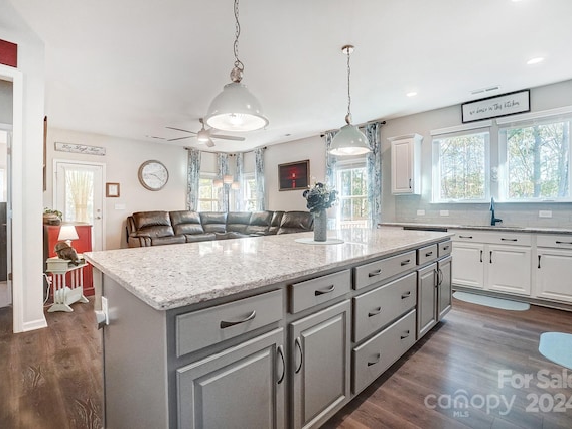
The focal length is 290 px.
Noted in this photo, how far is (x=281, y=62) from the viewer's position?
10.5 ft

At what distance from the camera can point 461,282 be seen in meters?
4.04

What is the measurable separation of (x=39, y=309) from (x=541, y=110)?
6.40m

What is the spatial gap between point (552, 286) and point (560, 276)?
0.14 m

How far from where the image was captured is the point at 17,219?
2.71m

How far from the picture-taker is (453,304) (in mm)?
3588

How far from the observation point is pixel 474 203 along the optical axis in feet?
14.4

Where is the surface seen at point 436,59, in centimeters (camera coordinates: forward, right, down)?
(317, 164, -169)

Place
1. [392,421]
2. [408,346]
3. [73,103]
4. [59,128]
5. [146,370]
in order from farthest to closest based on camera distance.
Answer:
[59,128] > [73,103] > [408,346] > [392,421] > [146,370]

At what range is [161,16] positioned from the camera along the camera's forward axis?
2372 mm

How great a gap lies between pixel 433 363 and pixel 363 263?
3.98 feet

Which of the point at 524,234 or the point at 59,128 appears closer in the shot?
the point at 524,234

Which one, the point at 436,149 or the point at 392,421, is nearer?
the point at 392,421

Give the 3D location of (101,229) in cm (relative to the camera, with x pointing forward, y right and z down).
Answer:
(615, -403, 32)

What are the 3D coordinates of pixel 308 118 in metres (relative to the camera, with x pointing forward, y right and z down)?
(5.24, 0.41, -1.76)

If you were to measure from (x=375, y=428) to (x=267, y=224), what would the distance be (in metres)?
5.67

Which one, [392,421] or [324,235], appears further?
[324,235]

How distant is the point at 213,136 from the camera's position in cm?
505

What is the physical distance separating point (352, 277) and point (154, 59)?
3.08 m

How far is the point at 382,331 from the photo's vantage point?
1.90m

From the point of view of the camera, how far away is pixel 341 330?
1.55 m

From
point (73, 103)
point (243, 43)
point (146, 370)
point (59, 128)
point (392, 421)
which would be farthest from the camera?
point (59, 128)

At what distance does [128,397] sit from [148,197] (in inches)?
252
